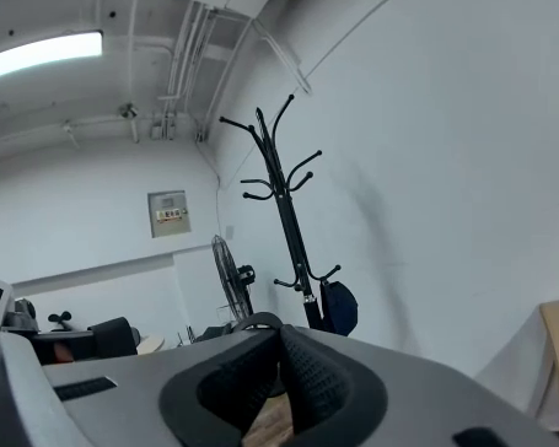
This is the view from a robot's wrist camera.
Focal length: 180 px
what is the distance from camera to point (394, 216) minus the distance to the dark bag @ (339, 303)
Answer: 0.159 metres
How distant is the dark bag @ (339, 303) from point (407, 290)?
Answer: 0.389 metres
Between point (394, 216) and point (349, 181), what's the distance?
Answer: 0.296 metres
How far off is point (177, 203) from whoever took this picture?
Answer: 2.254 metres
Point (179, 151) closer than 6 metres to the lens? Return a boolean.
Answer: true
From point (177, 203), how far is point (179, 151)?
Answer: 0.832 metres
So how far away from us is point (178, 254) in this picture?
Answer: 2.096 metres
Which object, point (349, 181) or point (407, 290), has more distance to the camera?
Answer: point (349, 181)
